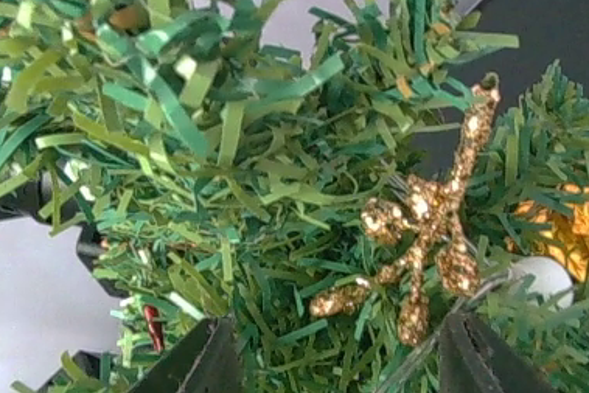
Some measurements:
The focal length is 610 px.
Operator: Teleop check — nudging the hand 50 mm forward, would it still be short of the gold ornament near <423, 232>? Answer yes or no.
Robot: No
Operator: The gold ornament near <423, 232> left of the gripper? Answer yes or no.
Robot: No
